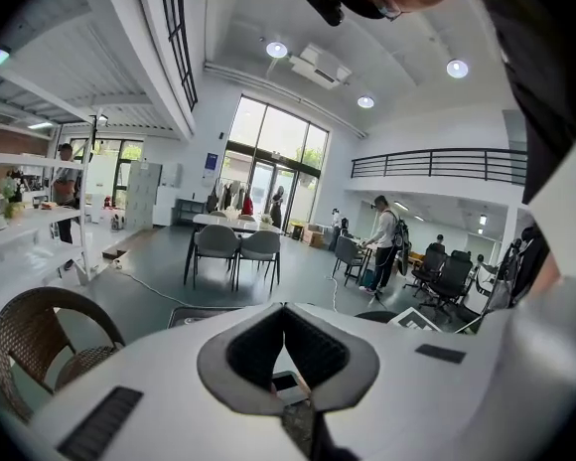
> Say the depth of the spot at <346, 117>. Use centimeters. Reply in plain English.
In camera coordinates, the spot at <346, 117> has a depth of 456.8 centimeters.
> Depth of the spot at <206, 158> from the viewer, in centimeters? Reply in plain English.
The spot at <206, 158> has a depth from the camera of 365.9 centimeters.
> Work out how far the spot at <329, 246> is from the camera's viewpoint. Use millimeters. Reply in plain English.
In camera coordinates, the spot at <329, 246> has a depth of 4741 millimeters.
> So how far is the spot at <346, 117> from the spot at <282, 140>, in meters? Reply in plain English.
The real-world distance between the spot at <346, 117> and the spot at <282, 140> is approximately 2.569 meters.
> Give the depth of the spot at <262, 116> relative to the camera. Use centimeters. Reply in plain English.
The camera is separated from the spot at <262, 116> by 414.2 centimeters.
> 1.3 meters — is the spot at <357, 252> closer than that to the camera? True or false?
false
